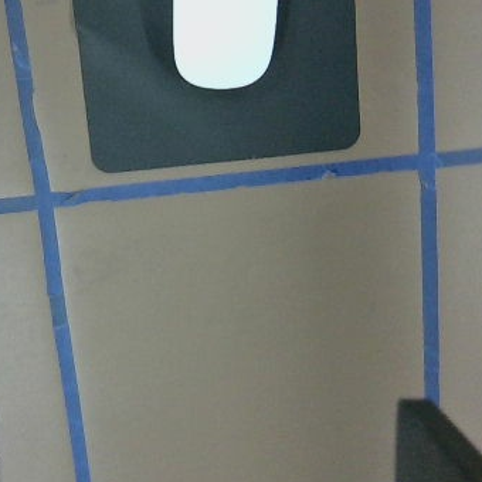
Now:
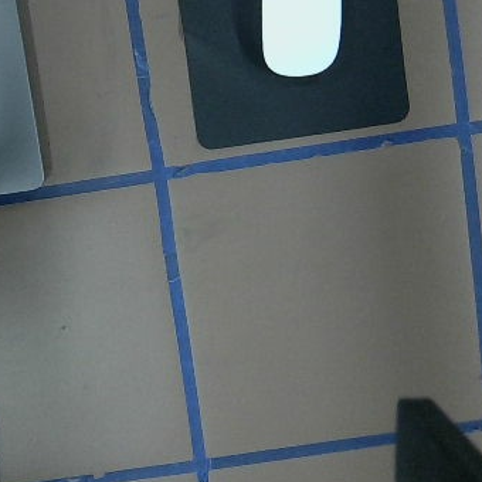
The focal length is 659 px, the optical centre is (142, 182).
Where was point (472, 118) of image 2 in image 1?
[439, 148]
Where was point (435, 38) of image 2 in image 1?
[400, 46]
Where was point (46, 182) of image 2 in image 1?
out of view
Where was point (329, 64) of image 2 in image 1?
[261, 74]
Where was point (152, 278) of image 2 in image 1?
[34, 324]
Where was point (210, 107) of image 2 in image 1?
[108, 120]
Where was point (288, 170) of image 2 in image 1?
[204, 203]
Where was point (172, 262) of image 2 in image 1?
[58, 307]
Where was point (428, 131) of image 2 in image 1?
[383, 161]
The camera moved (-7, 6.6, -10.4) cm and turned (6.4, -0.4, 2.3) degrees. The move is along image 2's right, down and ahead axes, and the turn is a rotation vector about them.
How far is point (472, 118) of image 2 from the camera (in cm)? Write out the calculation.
Match in image 1: (439, 148)
Lens distortion: small
Corrected for the turn = (439, 148) rotated by (-6.4, 0.4, -2.3) degrees = (444, 210)
Shift in y = 210 - 118 = 92 px
Pixels from centre = 210 - 182 = 28 px
Depth = (focal length * move down - pixels from centre * move ahead) / shift = (659 * 6.6 - 28 * (-10.4)) / 92 = (4349.4 - (-291.2)) / 92 = 4640.6 / 92 = 50.4 cm
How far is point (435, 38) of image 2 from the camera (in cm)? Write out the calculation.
Match in image 1: (400, 46)
Lens distortion: small
Corrected for the turn = (400, 46) rotated by (-6.4, 0.4, -2.3) degrees = (397, 111)
Shift in y = 111 - 38 = 73 px
Pixels from centre = 111 - 182 = -71 px
Depth = (focal length * move down - pixels from centre * move ahead) / shift = (659 * 6.6 - (-71) * (-10.4)) / 73 = (4349.4 - 738.4) / 73 = 3611 / 73 = 49.5 cm
